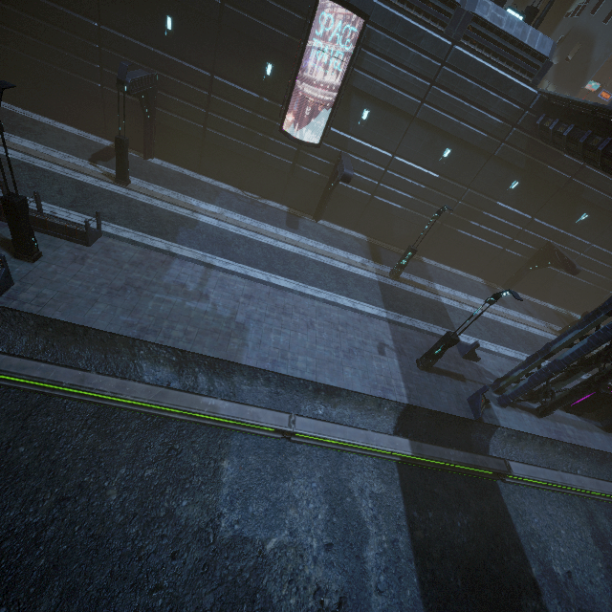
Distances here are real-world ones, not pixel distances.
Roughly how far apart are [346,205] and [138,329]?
55.6 feet

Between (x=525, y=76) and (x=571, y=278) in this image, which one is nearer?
(x=525, y=76)

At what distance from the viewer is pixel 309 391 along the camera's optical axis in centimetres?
1245

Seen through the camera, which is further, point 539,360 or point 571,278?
point 571,278

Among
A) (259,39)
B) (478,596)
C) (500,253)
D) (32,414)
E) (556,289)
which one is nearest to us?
(32,414)

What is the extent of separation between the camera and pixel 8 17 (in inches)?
634

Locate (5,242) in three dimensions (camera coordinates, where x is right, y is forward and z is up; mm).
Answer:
(-11464, 11664, 2424)

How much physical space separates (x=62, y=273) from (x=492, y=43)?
24104mm

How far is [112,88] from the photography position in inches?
717

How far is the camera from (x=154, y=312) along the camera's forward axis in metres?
11.9

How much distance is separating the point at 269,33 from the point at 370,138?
26.0ft

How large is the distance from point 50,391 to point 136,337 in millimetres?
2819

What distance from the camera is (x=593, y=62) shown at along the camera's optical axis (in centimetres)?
2781

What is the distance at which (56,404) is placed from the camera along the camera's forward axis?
949 centimetres

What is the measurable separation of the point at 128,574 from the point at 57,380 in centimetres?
568

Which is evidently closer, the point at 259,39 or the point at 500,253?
the point at 259,39

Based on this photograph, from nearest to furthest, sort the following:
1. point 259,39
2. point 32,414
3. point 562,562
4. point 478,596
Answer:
1. point 32,414
2. point 478,596
3. point 562,562
4. point 259,39

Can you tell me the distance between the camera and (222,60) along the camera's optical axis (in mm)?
17250

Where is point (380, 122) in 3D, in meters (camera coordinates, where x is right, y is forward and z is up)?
(4.63, 19.12, 11.45)

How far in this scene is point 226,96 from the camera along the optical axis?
18.2 m

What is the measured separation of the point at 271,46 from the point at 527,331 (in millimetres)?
25055

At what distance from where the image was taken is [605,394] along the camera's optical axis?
15844 millimetres

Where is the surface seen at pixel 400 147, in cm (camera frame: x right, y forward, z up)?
(617, 2005, 1037)
